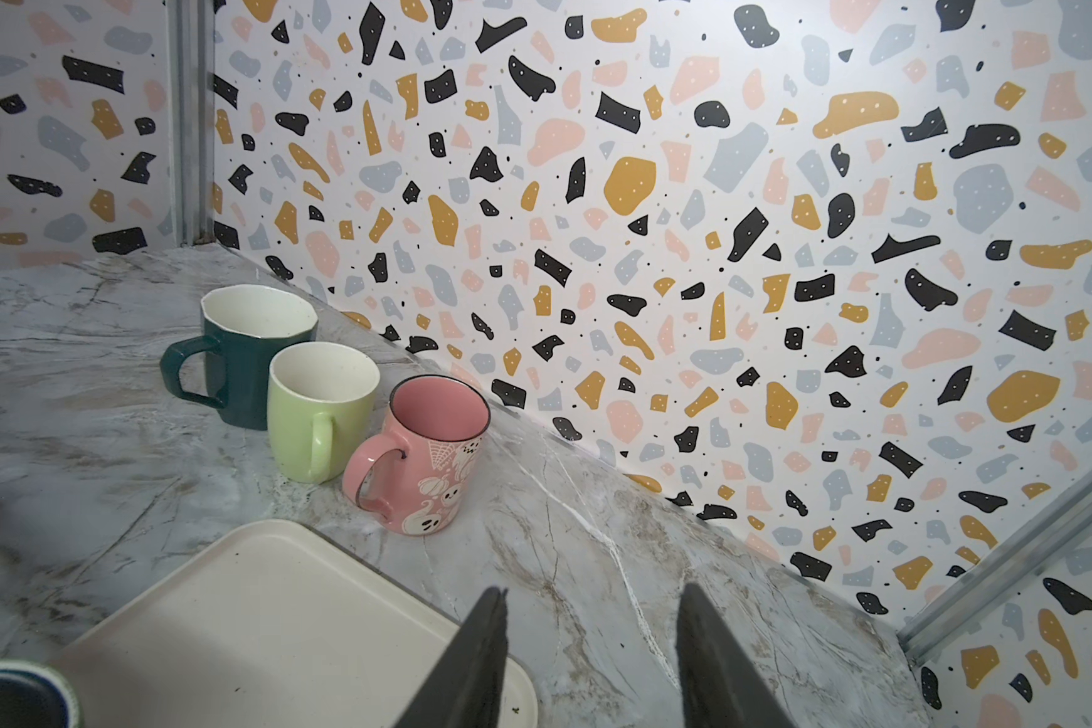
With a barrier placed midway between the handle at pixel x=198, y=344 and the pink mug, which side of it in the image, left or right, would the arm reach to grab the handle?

left

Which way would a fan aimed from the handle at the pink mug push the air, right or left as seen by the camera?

right

